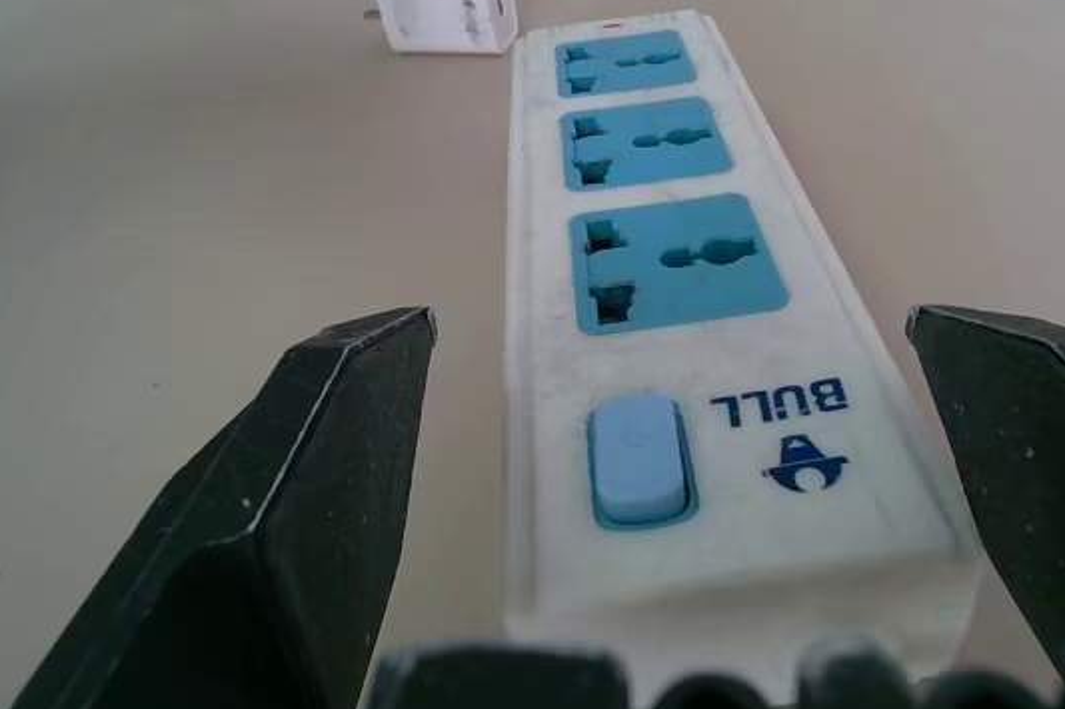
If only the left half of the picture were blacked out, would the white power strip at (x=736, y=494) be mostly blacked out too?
no
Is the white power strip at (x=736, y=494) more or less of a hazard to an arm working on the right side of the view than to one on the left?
more
